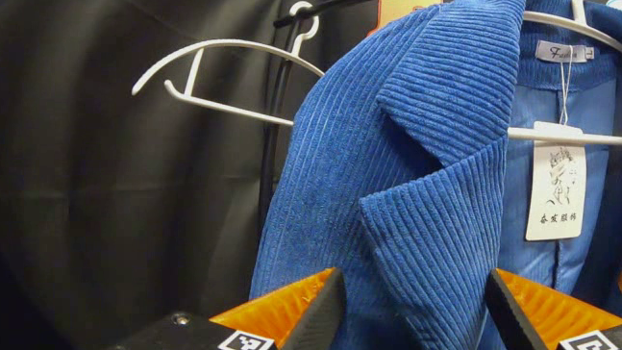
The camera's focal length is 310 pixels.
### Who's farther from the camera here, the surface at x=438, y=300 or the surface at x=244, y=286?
surface at x=244, y=286

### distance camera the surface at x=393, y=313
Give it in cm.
14.2

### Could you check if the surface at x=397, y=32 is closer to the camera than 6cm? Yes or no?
No

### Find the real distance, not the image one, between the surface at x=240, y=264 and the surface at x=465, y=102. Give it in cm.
85.6

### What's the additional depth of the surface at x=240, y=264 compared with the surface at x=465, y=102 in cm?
74.0

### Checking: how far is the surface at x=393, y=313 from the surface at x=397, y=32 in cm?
16.5

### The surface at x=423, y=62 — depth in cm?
11.8

